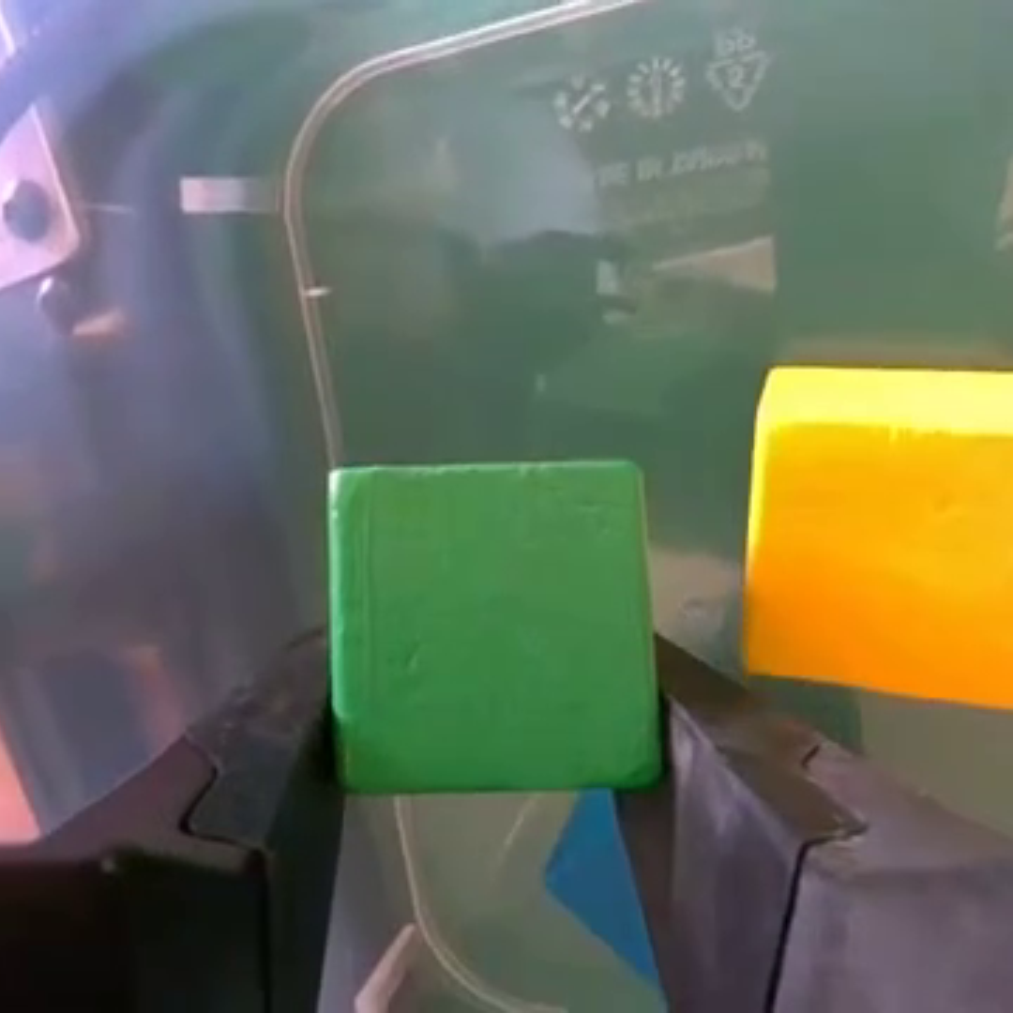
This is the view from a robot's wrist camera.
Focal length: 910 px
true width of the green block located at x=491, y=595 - 0.028 meters
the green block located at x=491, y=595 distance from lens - 0.081 meters
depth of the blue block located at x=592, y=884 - 0.109 meters
